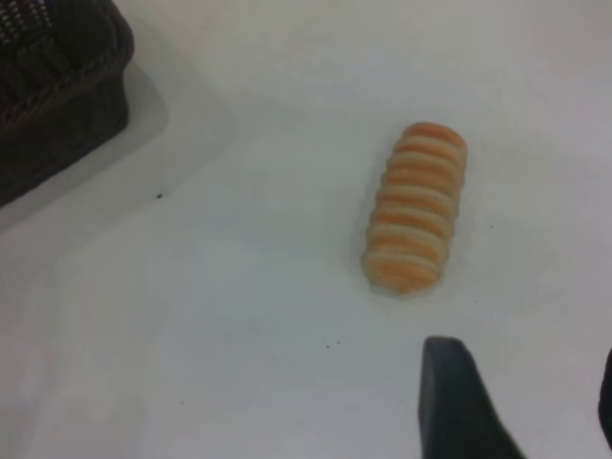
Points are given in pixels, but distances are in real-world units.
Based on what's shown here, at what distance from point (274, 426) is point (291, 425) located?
0.01 meters

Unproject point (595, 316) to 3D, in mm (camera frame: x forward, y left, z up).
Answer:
(441, -221, -61)

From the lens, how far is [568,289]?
45.1 cm

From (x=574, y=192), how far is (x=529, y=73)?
0.419ft

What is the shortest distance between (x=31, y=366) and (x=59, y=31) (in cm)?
30.2

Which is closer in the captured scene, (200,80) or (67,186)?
(67,186)

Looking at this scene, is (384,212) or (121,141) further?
(121,141)

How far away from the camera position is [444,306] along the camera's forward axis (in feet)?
1.47

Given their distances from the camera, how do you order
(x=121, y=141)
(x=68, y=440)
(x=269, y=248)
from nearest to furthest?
(x=68, y=440) < (x=269, y=248) < (x=121, y=141)

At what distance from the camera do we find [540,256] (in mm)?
463

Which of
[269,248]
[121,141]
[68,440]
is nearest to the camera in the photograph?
[68,440]

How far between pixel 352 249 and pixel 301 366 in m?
0.10

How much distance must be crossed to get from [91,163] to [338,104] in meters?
0.23

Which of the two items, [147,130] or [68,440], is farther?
[147,130]

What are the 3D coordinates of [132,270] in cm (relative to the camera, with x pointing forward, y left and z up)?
(47.3, 13.6, -2.9)

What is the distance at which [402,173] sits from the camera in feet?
1.50

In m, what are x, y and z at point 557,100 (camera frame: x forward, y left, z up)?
(0.526, -0.230, 0.120)

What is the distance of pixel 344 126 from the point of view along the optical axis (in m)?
0.52

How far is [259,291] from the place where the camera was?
0.46 m

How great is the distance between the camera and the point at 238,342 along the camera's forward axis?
0.44 metres

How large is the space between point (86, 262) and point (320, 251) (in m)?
0.19

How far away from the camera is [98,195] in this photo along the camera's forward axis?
504 mm

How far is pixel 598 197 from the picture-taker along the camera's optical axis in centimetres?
48.3
